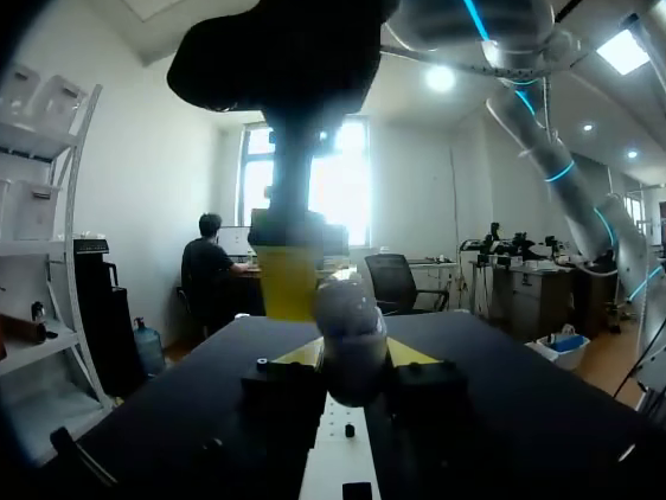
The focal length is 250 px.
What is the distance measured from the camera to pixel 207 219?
1.934 metres

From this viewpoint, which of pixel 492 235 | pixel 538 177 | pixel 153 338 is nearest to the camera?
pixel 153 338

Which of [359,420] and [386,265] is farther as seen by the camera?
[386,265]

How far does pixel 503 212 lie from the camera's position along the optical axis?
7.802ft

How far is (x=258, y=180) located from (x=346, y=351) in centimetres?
320.2

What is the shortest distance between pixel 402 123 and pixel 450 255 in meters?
1.761

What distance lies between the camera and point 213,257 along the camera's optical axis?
6.131 feet

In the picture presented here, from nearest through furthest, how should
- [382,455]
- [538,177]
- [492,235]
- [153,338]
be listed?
[382,455]
[153,338]
[492,235]
[538,177]

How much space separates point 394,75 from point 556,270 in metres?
2.237

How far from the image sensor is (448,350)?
41.7cm

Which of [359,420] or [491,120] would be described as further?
[491,120]

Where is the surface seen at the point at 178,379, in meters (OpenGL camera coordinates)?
(-0.258, -0.211, -0.311)

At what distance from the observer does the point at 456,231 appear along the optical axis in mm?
2758

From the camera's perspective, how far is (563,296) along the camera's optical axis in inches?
44.91

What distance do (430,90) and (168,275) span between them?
326.4 centimetres

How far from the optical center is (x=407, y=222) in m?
2.792

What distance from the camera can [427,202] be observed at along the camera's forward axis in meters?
2.782

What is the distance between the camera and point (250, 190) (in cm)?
300.8

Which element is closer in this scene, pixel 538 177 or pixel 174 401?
pixel 174 401

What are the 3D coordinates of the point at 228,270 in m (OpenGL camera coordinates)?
(-0.894, -0.177, -1.988)

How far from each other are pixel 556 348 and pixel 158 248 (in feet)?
10.230

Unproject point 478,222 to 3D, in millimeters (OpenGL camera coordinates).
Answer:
(1729, 332, -2612)

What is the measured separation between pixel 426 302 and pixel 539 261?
1114mm
